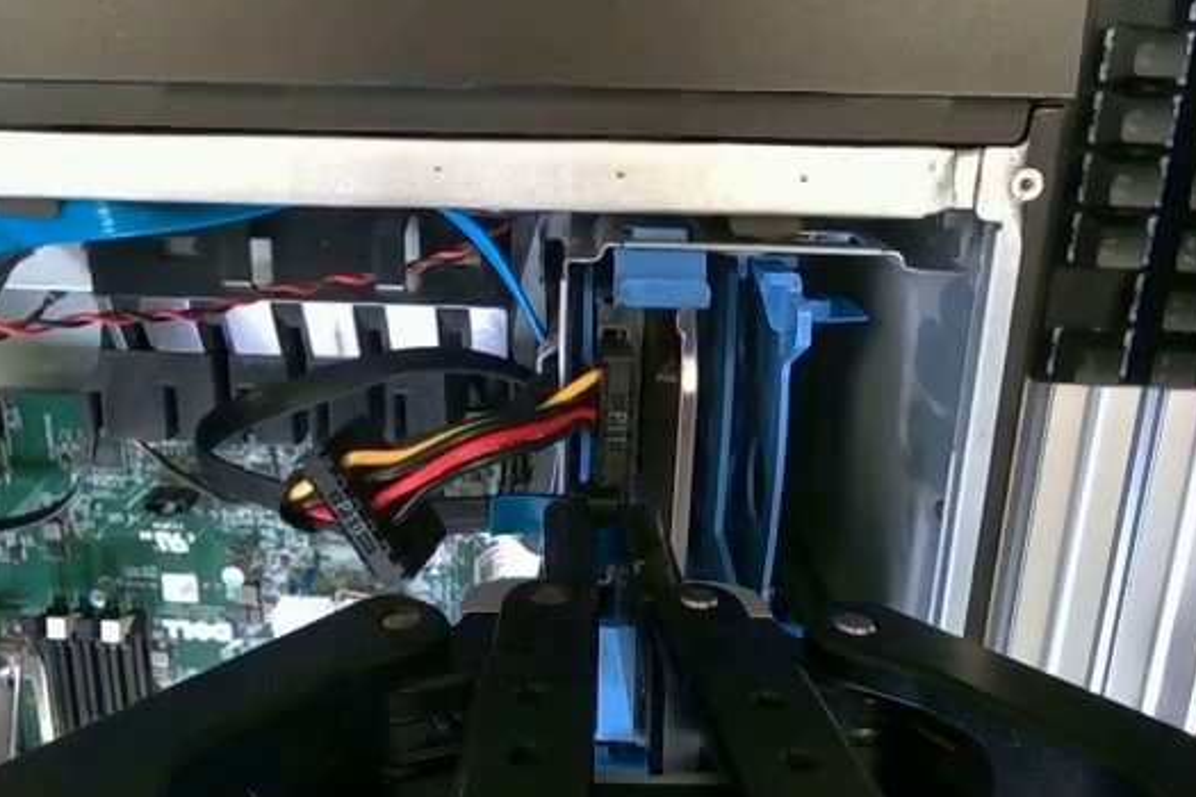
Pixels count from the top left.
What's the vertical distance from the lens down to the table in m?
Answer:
The lens's height over the table is 0.316m.
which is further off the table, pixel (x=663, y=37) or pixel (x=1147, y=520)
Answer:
Of pixel (x=663, y=37) and pixel (x=1147, y=520), pixel (x=663, y=37) is higher.
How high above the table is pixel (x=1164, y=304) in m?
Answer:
Relative to the table, the height of pixel (x=1164, y=304) is 0.038m.
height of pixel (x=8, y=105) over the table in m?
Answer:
Pixel (x=8, y=105) is 0.175m above the table.
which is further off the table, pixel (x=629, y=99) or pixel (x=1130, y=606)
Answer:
The one that's higher is pixel (x=629, y=99).
